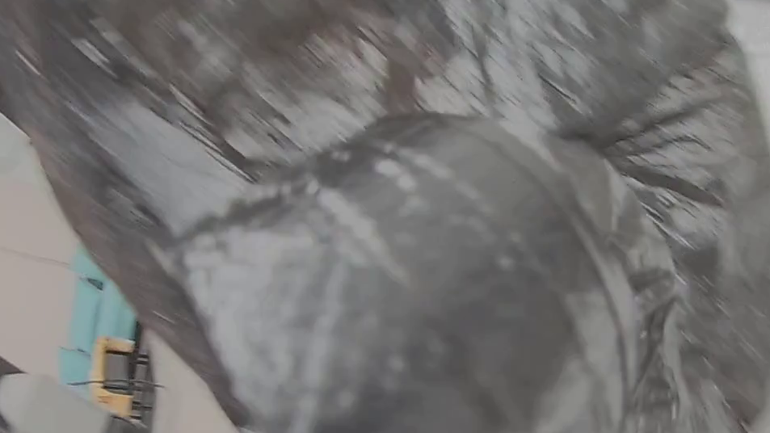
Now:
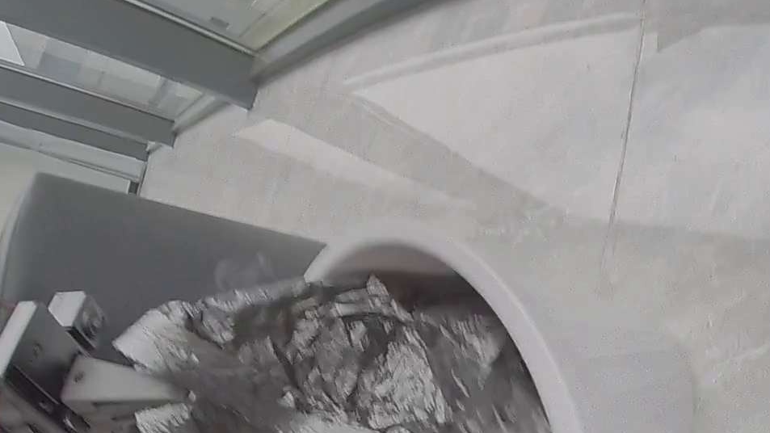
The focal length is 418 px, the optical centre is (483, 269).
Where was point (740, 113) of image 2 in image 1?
out of view
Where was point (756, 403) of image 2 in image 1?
out of view
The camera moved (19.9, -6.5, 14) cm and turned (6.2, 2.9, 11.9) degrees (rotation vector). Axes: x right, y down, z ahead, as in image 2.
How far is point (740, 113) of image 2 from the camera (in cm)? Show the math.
In image 1: out of view, so can't triangulate
Estimated depth ≈ 32.5 cm
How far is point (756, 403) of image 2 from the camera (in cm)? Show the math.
In image 1: out of view, so can't triangulate
Estimated depth ≈ 28.6 cm
